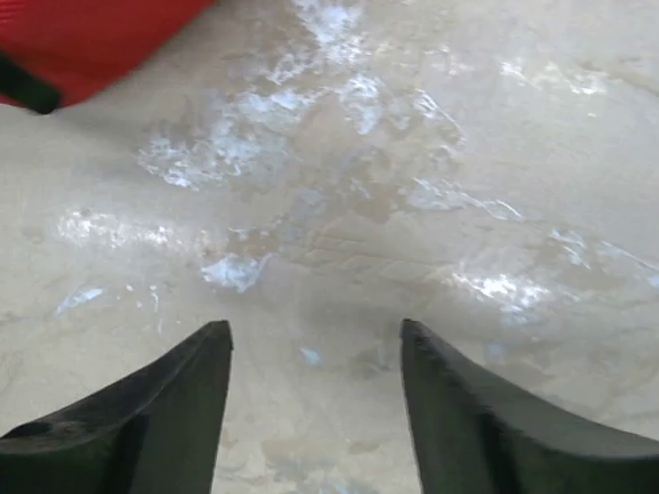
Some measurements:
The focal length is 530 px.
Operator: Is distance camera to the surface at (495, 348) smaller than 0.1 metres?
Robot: no
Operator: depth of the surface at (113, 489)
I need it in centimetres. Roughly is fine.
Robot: 6 centimetres
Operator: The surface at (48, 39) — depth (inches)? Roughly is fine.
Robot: 6 inches
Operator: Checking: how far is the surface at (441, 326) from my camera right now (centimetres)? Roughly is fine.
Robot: 21 centimetres
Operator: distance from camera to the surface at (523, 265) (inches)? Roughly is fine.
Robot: 8 inches
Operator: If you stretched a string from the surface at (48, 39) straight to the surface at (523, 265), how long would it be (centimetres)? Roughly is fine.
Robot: 18 centimetres
